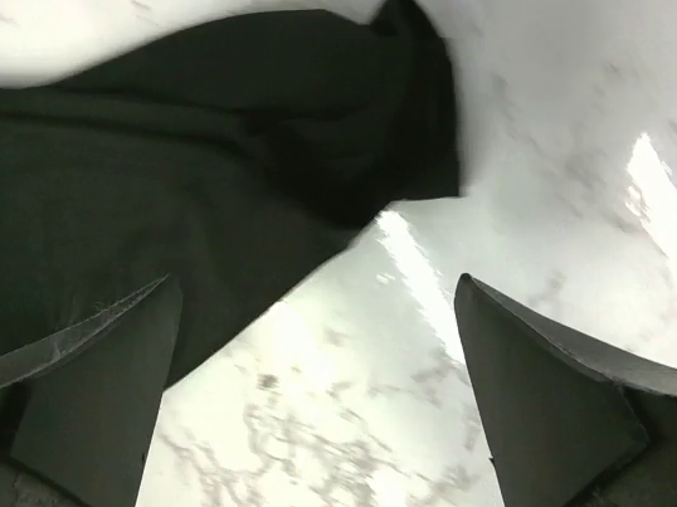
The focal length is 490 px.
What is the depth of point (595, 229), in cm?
16.0
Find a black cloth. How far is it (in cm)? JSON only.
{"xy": [219, 157], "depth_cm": 20.8}
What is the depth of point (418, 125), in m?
0.171
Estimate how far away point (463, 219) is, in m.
0.177
